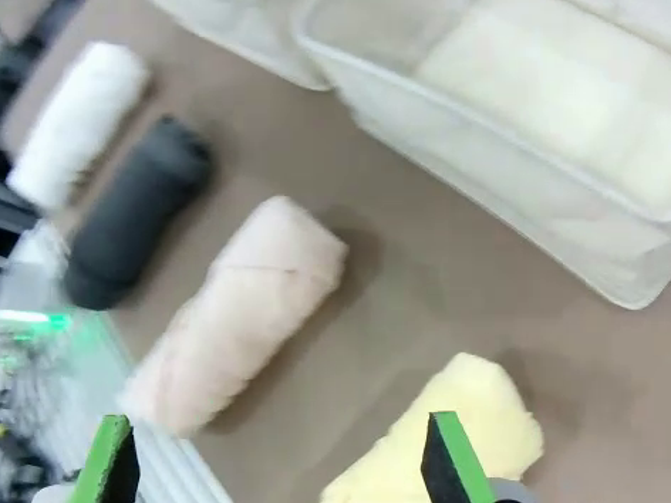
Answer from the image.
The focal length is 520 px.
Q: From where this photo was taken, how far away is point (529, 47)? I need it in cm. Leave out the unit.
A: 38.9
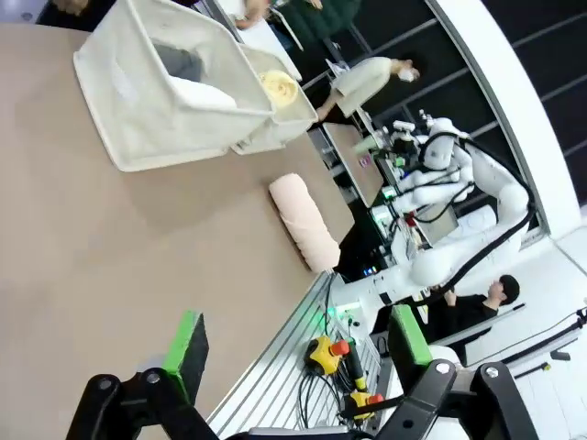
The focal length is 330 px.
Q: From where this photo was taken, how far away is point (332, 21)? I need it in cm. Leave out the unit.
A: 217.0
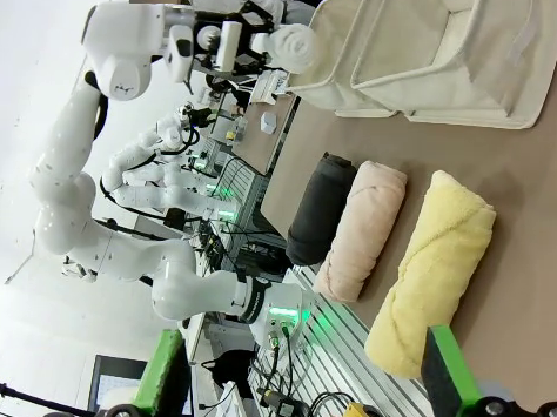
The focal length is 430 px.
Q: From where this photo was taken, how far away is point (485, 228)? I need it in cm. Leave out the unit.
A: 41.1
